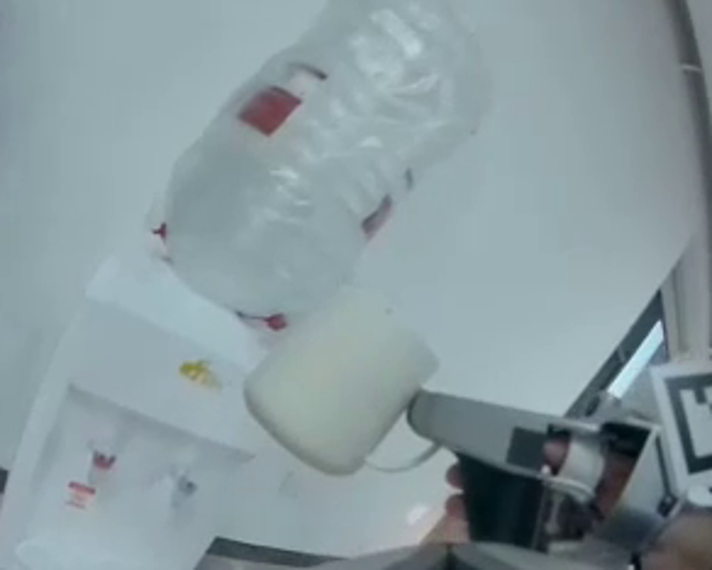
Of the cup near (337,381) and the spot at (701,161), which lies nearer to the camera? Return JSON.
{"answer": "cup near (337,381)"}
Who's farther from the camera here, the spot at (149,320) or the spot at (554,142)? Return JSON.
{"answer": "spot at (554,142)"}
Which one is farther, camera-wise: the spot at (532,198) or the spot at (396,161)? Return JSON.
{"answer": "spot at (532,198)"}
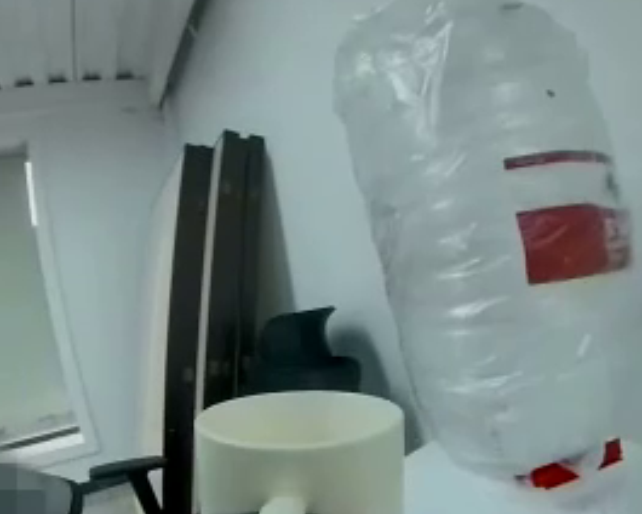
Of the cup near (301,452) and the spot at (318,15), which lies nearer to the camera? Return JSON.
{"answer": "cup near (301,452)"}
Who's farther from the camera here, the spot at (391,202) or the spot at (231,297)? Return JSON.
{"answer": "spot at (231,297)"}
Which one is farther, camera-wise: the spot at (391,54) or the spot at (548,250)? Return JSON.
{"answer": "spot at (391,54)"}
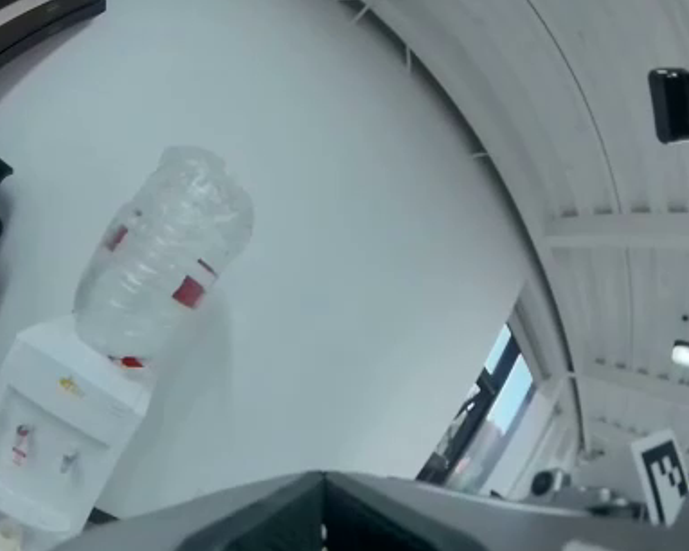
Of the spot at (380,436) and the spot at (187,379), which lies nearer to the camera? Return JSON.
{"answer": "spot at (187,379)"}
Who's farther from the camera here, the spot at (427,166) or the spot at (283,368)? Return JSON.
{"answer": "spot at (427,166)"}
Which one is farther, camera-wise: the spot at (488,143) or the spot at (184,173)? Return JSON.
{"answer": "spot at (488,143)"}
